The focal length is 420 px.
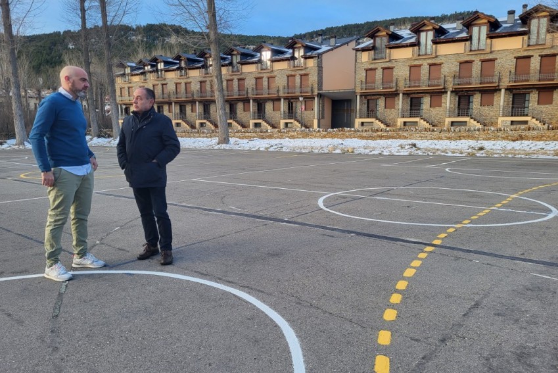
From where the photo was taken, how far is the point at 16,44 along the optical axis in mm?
33188

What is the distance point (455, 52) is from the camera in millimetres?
39844

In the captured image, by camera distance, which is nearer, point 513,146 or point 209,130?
point 513,146

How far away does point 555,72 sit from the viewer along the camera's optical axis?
35812 millimetres

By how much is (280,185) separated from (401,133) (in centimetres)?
2290

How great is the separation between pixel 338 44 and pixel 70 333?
50594 mm

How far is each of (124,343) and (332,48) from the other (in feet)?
159

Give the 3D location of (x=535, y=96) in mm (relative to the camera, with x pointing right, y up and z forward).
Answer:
(22521, 7891, 37156)

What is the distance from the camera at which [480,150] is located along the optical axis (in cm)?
2341

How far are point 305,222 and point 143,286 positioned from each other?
10.9 ft

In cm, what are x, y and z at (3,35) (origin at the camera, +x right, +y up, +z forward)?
(-2188, 1196, 3369)

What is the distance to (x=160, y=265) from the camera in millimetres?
4984

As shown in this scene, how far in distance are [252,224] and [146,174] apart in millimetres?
2379

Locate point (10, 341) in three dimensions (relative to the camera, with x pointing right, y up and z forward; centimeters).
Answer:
(-205, -118, 323)

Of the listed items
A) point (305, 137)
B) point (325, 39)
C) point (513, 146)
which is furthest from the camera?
point (325, 39)

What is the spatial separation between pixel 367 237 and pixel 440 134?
2673 centimetres

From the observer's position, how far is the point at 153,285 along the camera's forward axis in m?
4.36

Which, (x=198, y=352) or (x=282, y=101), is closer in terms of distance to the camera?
(x=198, y=352)

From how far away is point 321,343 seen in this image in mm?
3176

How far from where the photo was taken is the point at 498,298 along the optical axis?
393 cm

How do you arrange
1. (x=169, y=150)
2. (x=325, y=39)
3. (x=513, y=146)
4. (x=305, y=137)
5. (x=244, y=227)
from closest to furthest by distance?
(x=169, y=150) → (x=244, y=227) → (x=513, y=146) → (x=305, y=137) → (x=325, y=39)

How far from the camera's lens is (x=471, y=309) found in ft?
12.2

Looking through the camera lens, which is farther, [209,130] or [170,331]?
[209,130]
